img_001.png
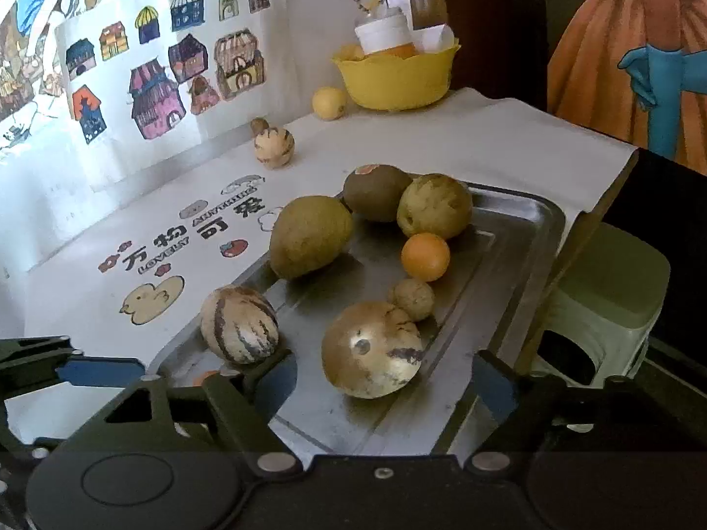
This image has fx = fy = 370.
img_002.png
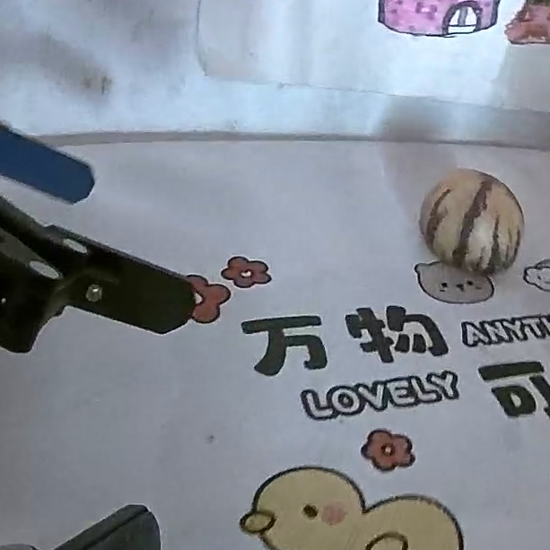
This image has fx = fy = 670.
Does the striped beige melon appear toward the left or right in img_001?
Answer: left
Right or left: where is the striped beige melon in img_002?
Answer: right
